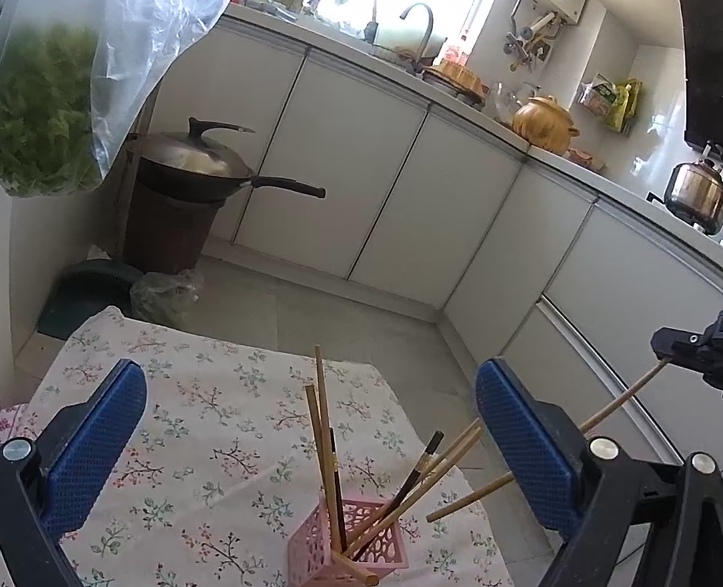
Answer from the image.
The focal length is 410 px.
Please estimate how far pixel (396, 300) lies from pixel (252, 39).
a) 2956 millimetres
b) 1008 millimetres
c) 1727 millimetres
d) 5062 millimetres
b
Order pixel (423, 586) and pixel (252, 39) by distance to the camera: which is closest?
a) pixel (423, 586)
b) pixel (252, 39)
a
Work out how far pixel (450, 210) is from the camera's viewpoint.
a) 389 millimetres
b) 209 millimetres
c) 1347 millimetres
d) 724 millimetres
c
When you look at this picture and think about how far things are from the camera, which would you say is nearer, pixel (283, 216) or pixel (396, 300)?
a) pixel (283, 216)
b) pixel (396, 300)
a
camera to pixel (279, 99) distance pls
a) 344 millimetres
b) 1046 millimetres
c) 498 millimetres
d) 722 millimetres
b
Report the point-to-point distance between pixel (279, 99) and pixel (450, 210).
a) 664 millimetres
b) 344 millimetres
a
